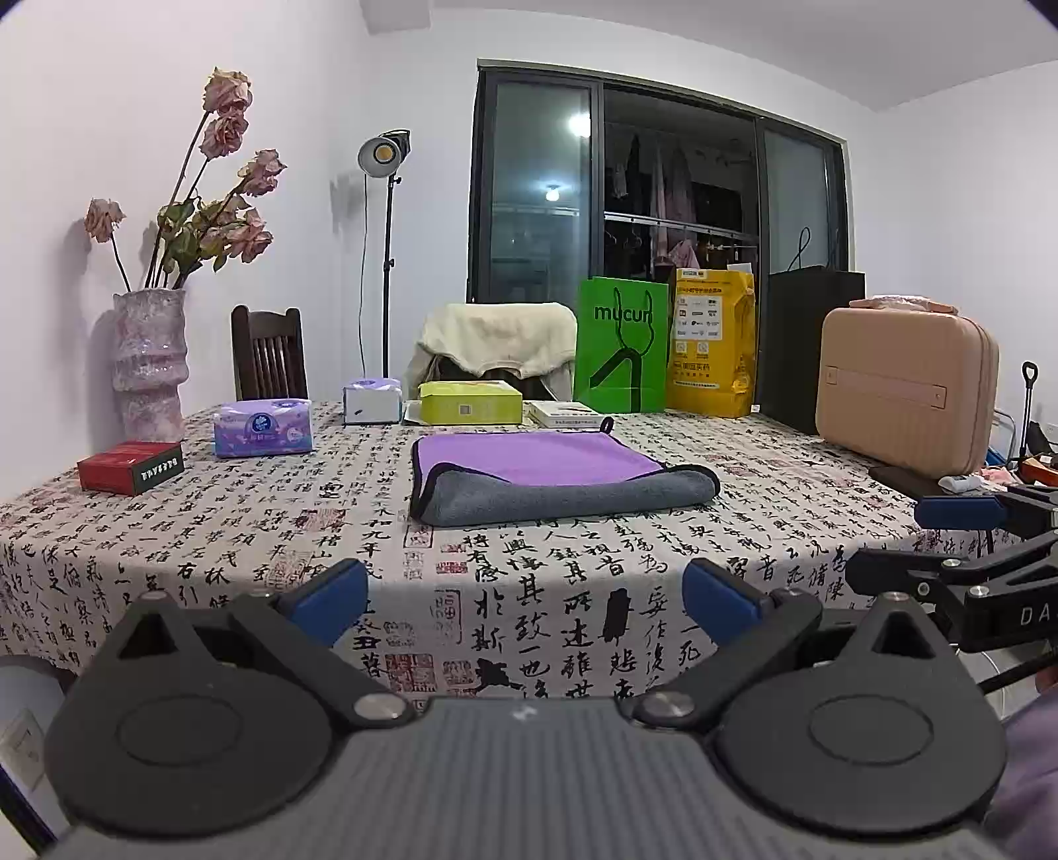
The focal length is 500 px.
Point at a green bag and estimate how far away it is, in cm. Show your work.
Position in the image: (619, 344)
Edges: (578, 344), (667, 347)
Size in the image = √((667 − 578)² + (347 − 344)²) = 89 px
Physical size ≈ 18.1 cm
Distance from the camera = focal length × physical size / size in the image = 500 × 18.1 / 89 = 101.7 cm
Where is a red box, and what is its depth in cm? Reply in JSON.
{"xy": [131, 468], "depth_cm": 39.9}
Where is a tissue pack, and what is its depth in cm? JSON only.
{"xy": [264, 428], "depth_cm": 56.6}
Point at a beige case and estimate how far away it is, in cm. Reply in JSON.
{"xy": [908, 391], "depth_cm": 53.8}
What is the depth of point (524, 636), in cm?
32.5
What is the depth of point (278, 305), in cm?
132.0
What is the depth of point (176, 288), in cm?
59.4
